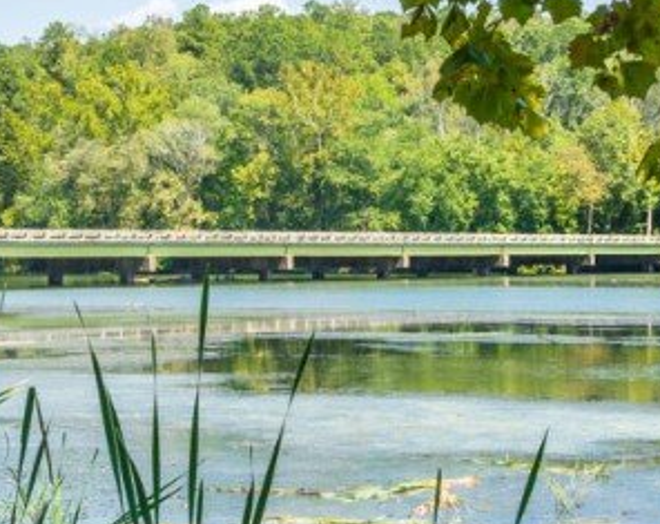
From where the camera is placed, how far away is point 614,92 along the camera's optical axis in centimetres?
377

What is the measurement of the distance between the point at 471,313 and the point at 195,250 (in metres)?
23.8

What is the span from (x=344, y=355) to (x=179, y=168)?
58.9 m

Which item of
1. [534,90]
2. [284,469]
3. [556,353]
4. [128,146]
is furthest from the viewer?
[128,146]

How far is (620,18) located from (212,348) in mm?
18899

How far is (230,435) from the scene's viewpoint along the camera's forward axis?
41.3 ft

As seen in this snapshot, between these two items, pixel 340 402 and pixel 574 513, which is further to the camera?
pixel 340 402

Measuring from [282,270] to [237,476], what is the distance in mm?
53557

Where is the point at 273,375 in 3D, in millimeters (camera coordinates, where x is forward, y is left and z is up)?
(18318, 554, -1112)

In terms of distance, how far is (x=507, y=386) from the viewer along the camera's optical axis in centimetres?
1706

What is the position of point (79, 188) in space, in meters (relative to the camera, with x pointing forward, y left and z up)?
(76.67, 10.30, 3.04)

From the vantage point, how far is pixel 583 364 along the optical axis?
2037cm

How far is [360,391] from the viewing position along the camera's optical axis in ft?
54.0

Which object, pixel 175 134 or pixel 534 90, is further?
pixel 175 134

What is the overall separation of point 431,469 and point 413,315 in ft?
74.3

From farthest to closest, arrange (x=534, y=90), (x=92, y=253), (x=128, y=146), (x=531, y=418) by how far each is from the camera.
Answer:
(x=128, y=146) → (x=92, y=253) → (x=531, y=418) → (x=534, y=90)

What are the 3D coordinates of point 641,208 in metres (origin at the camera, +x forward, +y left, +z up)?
(79.83, -12.92, 2.19)

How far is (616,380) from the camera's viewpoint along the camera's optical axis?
18.1 meters

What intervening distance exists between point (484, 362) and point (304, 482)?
33.9ft

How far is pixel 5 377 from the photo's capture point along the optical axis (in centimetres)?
1690

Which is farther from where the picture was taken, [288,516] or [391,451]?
[391,451]

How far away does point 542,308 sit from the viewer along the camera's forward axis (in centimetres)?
3639

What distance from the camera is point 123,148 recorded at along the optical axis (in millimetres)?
78483
